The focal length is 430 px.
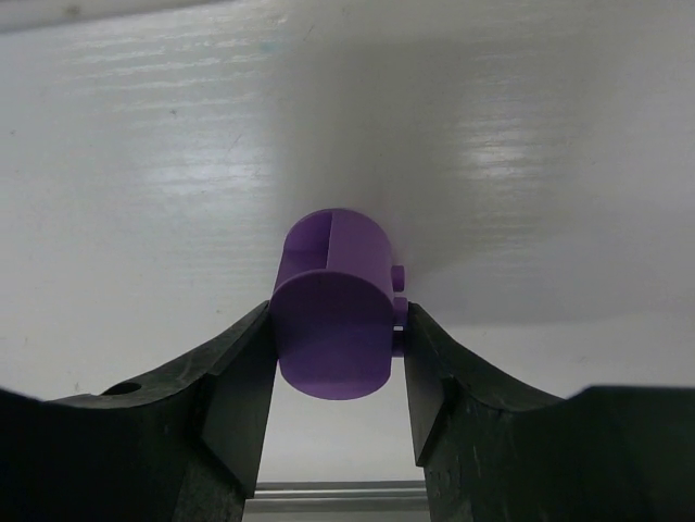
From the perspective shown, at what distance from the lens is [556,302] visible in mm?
169

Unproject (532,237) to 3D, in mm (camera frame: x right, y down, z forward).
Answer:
(62, -7, 149)

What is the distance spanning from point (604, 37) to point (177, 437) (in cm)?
13.2

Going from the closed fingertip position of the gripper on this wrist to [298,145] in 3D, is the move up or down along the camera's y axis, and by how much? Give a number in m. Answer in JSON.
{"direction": "up", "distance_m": 0.053}

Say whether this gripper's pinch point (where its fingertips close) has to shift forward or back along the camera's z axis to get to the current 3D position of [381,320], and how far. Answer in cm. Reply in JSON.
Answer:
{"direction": "back", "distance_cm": 1.9}

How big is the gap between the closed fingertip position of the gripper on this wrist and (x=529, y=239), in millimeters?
71

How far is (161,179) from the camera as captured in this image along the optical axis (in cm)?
13.7

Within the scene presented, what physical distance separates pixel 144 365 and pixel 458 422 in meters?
0.181

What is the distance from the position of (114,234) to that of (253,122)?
0.228 ft

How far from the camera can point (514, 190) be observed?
0.137m

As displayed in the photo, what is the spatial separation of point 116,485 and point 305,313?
0.078m

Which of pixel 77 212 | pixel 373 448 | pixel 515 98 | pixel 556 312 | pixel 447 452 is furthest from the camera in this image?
pixel 373 448

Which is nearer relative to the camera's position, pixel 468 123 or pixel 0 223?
pixel 468 123

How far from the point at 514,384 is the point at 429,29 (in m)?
0.088

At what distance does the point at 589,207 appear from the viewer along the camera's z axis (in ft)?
0.462

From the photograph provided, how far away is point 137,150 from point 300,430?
0.166 m

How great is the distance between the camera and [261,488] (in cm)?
28.2

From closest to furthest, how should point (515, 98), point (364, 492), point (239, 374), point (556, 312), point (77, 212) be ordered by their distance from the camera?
point (239, 374), point (515, 98), point (77, 212), point (556, 312), point (364, 492)

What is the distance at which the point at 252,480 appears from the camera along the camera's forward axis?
0.357 feet

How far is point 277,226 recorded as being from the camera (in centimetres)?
14.8

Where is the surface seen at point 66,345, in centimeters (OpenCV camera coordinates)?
(-13.1, 3.9, 19.0)

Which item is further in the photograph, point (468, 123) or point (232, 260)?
point (232, 260)

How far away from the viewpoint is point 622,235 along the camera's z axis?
148 millimetres

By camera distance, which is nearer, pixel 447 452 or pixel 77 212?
pixel 447 452

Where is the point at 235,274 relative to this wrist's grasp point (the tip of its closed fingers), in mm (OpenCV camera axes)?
(-40, -13, 12)

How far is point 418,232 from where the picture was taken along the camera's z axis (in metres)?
0.148

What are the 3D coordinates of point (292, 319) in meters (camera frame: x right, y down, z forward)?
(-0.020, 0.019, 0.130)
